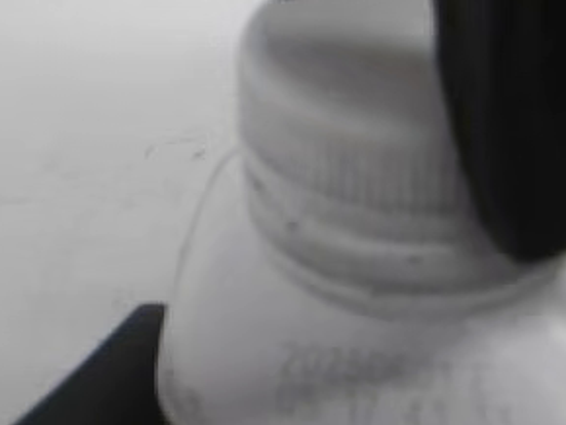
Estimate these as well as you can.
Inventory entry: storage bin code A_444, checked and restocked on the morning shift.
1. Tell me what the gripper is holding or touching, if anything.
The gripper's dark fingers are around a white bottle, though it's unclear whether they are touching it.
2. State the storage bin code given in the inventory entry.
The storage bin code is A_444.
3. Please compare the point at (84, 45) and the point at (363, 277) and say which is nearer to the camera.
The point at (363, 277) is nearer.
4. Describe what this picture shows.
A blurry close-up shows a white bottle with a ridged white screw cap and a faint printed code, against a pale surface, with dark gripper parts at the edges.
